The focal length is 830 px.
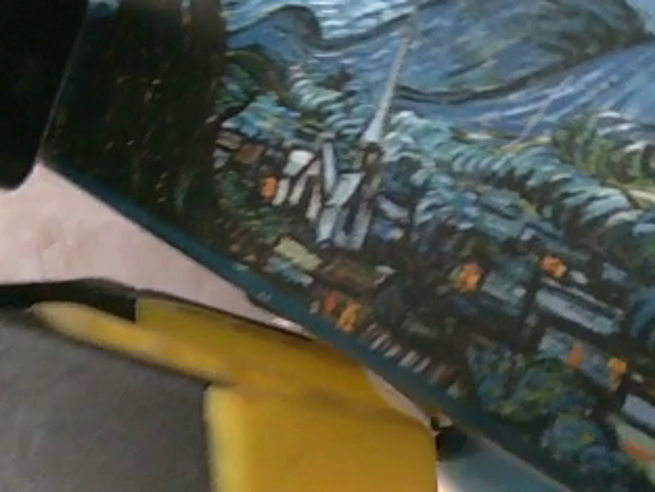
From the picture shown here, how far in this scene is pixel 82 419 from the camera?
0.108 m

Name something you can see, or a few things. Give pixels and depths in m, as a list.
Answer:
- painted tin (639,149): 0.080 m

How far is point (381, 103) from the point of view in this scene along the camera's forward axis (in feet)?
0.340

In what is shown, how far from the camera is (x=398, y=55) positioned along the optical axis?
0.337 ft

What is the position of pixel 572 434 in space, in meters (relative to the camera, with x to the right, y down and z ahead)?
(0.025, 0.019, 0.080)

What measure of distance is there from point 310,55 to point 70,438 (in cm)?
6.0

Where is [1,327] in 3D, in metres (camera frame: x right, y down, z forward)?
(-0.043, 0.011, 0.110)

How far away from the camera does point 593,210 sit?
82mm

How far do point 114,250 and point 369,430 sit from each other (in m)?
0.185

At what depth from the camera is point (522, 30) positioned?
3.58 inches

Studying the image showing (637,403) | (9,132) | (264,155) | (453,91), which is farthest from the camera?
(9,132)

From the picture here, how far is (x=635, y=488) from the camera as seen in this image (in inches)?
2.98

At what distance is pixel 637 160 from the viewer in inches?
3.13

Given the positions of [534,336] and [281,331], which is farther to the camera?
[281,331]

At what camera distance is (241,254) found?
0.387 ft

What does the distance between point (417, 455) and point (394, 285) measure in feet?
0.120

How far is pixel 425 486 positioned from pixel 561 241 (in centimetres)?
5.5

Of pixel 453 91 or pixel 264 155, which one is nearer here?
pixel 453 91
